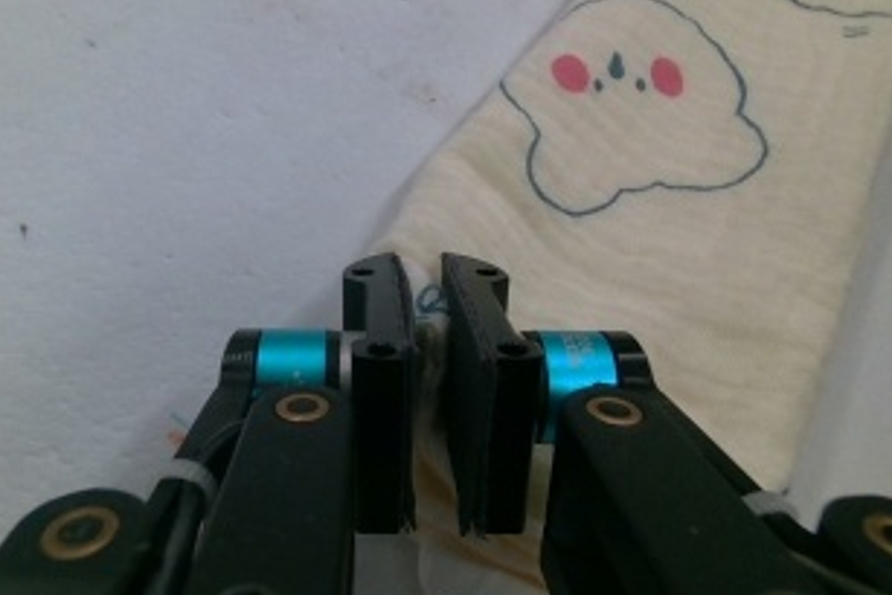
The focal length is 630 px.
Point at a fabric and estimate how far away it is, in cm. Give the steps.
Location: (649, 175)
Endpoints: (497, 90), (864, 211)
Span in pixels = √((864 − 497)² + (211 − 90)²) = 386 px
True span ≈ 8.9 cm
Depth = focal length × true span ÷ span in pixels = 630 × 8.9 ÷ 386 = 14.5 cm
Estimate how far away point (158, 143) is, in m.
0.130
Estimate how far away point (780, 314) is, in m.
0.119
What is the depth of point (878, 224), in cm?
14.6
